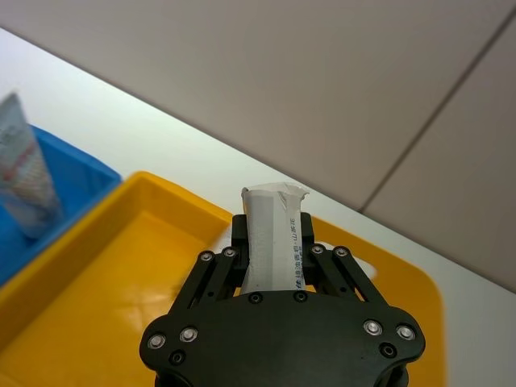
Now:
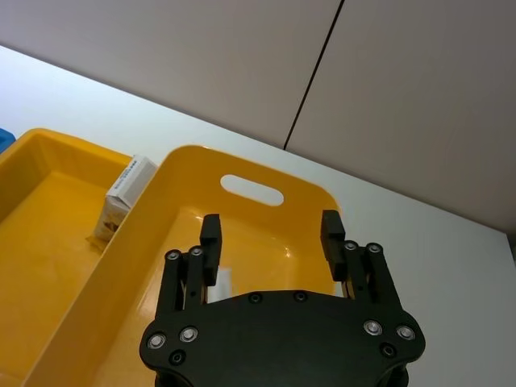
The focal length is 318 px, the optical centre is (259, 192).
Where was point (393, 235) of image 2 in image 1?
[480, 329]
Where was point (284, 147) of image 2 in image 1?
[361, 211]
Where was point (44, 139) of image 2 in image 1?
[147, 181]
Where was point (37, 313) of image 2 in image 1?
[117, 363]
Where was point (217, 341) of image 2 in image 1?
on the gripper
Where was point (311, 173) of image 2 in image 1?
[388, 243]
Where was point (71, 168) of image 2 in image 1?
[162, 212]
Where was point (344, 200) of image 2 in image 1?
hidden
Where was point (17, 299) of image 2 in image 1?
[100, 344]
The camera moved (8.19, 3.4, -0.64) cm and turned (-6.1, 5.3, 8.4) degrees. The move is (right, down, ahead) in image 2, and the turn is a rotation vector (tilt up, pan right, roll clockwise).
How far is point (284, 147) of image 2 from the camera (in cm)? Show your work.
Same point in image 1: (361, 211)
Lens distortion: small
With the camera's turn undone = (361, 211) rotated by (6.1, -5.3, -8.4) degrees = (329, 165)
Disparity in x = 329 - 284 = 45 px
Pixels from centre = 329 - 259 = 70 px
Depth = (focal length * move right - pixels from centre * move ahead) / disparity = (318 * 8.19 - 70 * (-0.64)) / 45 = (2604.42 - (-44.8)) / 45 = 2649.22 / 45 = 58.9 cm
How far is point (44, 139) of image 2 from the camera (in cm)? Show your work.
Same point in image 1: (147, 181)
Lens distortion: small
With the camera's turn undone = (147, 181) rotated by (6.1, -5.3, -8.4) degrees = (109, 165)
Disparity in x = 109 - 44 = 65 px
Pixels from centre = 109 - 259 = -150 px
Depth = (focal length * move right - pixels from centre * move ahead) / disparity = (318 * 8.19 - (-150) * (-0.64)) / 65 = (2604.42 - 96) / 65 = 2508.42 / 65 = 38.6 cm
